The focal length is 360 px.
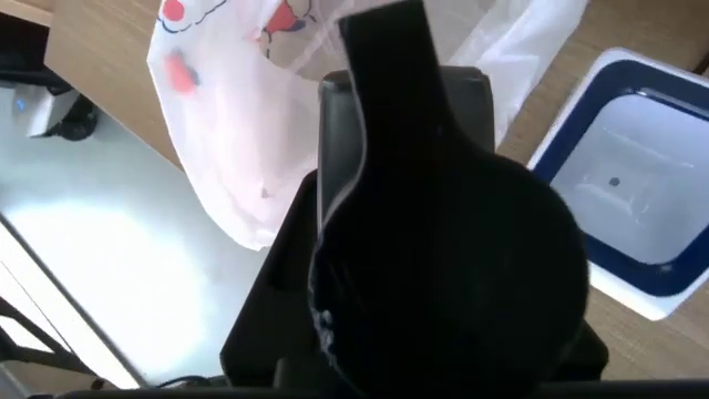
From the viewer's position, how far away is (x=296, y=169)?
0.291 meters

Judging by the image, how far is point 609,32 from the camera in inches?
8.23

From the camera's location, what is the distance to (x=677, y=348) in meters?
0.199

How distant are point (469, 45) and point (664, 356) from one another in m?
0.207

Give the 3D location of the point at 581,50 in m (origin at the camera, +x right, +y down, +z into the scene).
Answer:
(0.136, -0.089, 0.216)

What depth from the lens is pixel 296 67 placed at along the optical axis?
30.8 cm

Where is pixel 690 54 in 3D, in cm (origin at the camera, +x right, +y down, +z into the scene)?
(18.2, -7.7, 19.5)

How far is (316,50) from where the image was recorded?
0.304m

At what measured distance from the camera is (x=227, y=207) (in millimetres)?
261

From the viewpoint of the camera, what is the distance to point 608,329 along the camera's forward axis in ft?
0.700

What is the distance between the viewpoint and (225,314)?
1356 millimetres

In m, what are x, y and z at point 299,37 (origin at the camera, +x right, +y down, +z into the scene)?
(-0.046, -0.136, 0.306)

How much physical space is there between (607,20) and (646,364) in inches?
7.88

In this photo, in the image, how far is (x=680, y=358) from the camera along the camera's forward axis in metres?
0.199
